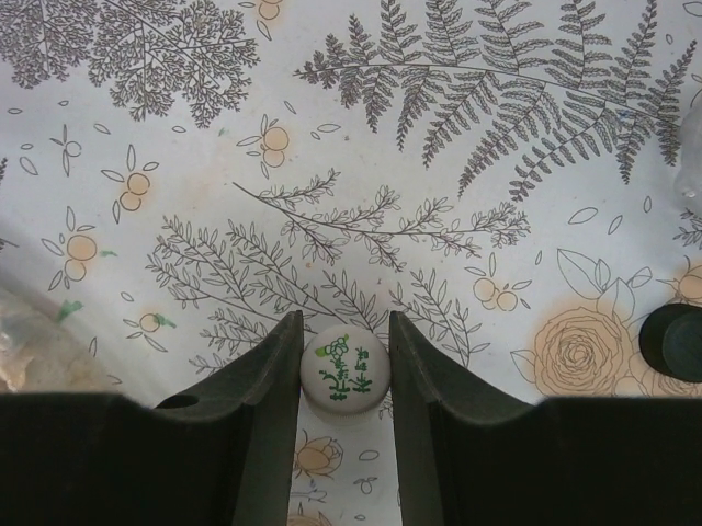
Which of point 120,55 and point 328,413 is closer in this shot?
point 328,413

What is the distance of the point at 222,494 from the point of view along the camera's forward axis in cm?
6.2

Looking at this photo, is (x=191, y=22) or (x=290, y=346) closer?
(x=290, y=346)

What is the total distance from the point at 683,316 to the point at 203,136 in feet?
0.67

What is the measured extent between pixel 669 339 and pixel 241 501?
6.68 inches

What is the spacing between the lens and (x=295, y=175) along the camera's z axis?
0.18 meters

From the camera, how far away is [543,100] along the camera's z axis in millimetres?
172

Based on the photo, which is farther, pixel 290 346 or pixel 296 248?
pixel 296 248

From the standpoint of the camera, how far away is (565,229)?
174 mm

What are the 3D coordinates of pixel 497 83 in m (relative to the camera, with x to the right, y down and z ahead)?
(0.059, -0.074, 0.172)

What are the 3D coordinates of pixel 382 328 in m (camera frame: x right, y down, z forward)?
(0.013, 0.025, 0.178)

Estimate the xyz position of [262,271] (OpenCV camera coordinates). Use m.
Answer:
(-0.037, 0.001, 0.179)

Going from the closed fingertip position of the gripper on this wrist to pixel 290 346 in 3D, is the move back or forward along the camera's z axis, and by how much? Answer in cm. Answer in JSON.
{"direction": "back", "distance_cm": 3.8}

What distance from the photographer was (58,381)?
0.554ft

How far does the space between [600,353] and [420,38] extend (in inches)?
5.81

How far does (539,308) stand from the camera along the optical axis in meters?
0.17

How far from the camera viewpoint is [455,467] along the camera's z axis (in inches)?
2.24

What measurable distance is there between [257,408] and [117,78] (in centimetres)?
16.7

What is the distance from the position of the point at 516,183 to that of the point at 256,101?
4.37 inches

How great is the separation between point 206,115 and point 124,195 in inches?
1.90

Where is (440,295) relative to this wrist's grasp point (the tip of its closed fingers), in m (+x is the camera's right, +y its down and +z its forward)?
(0.038, -0.008, 0.027)

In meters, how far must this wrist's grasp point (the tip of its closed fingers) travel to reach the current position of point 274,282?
0.04

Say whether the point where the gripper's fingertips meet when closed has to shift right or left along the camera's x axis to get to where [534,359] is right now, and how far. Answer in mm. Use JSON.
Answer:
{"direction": "right", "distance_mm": 77}

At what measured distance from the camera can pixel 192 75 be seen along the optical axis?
176 millimetres

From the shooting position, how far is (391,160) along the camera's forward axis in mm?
175
